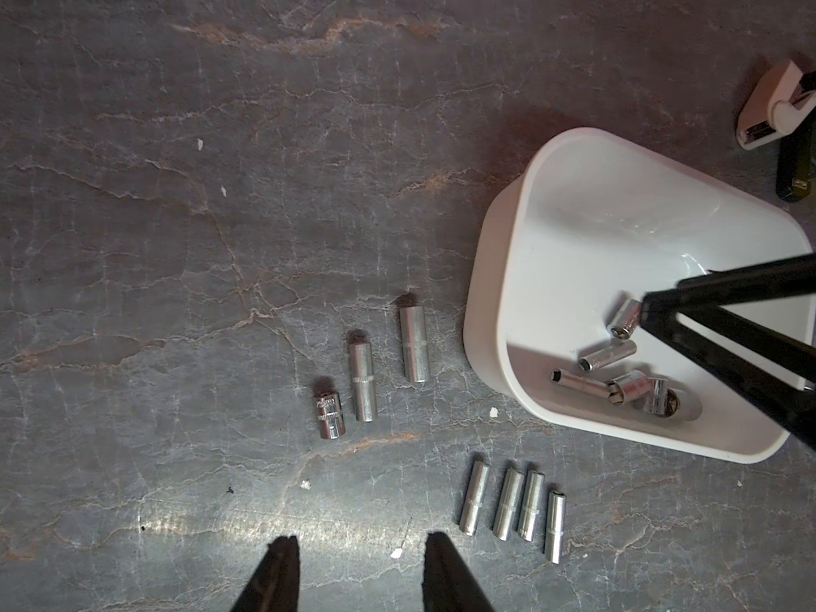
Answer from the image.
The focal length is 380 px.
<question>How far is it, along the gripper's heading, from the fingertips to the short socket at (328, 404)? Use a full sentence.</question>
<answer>Measured along the approach axis, the fingertips are short of the short socket at (328, 404) by 13.6 centimetres.</answer>
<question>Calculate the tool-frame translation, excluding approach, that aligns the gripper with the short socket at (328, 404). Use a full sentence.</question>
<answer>In the tool frame, pointing the fingers straight at the short socket at (328, 404) calls for a shift of 2.0 centimetres to the left and 5.7 centimetres down.</answer>
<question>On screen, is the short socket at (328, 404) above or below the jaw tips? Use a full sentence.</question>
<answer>In the camera image, the short socket at (328, 404) is above the jaw tips.</answer>
